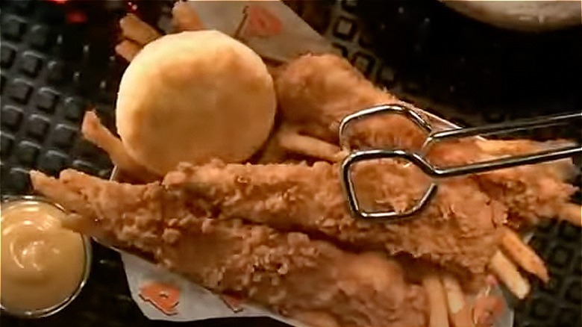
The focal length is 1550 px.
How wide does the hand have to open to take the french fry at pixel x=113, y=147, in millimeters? 9 mm.
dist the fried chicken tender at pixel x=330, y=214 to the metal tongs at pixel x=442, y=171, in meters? 0.059 m.
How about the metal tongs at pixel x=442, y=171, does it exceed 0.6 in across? Yes.
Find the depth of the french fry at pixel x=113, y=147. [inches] 27.2 in.
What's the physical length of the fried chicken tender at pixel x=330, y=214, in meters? 0.147 m.
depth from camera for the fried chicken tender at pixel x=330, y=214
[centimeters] 67.3 cm.
